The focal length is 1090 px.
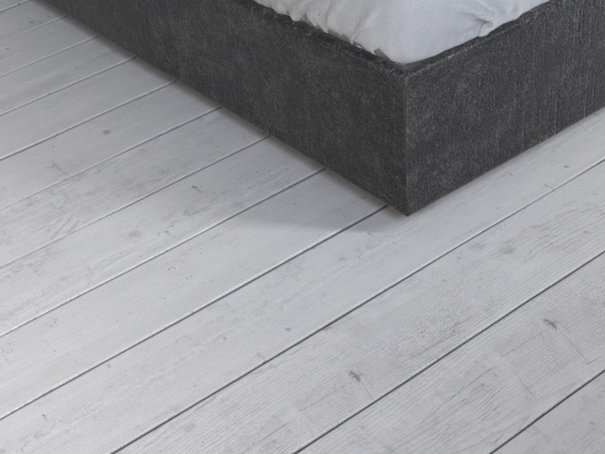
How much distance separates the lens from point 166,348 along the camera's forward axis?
5.83ft

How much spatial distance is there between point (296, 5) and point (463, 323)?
0.62 m

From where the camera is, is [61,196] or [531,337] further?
[61,196]

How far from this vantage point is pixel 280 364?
1.73 metres

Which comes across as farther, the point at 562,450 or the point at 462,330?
the point at 462,330

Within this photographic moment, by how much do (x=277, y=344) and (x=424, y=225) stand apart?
15.5 inches

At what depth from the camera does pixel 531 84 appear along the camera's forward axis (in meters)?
2.02

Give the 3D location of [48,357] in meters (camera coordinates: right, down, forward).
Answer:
(-0.41, 0.21, 1.77)

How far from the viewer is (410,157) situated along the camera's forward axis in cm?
189

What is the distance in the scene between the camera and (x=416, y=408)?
1644 mm

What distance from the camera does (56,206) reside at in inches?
83.4

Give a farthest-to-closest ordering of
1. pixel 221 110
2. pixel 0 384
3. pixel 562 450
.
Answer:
1. pixel 221 110
2. pixel 0 384
3. pixel 562 450

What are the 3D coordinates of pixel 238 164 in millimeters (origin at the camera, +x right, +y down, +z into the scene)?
(-127, -125, 2194)

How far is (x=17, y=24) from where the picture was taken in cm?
282

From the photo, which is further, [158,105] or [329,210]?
[158,105]

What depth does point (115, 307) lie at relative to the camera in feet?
6.11

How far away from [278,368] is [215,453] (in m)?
0.19

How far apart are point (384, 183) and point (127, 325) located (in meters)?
0.52

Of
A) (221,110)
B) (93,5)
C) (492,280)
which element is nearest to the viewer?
(492,280)

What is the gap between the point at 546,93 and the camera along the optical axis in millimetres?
2059

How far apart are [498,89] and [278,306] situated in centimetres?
55

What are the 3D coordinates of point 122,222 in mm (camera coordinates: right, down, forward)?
(-340, -7, 2060)

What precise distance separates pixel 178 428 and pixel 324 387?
9.0 inches
